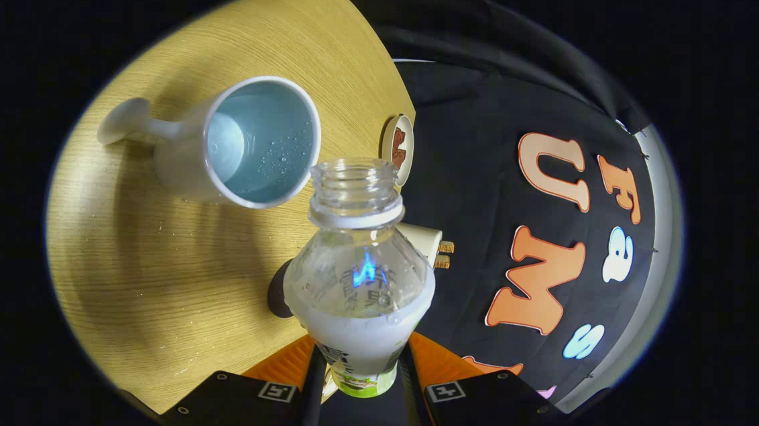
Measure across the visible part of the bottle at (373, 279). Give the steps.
Physical size ≈ 5.9 cm
Edge pixels: (293, 259), (433, 295)
Size in the image = sqrt((433 - 293)^2 + (295 - 259)^2) = 145 px
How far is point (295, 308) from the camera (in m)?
0.081
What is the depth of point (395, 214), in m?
0.075
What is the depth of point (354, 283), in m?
0.076
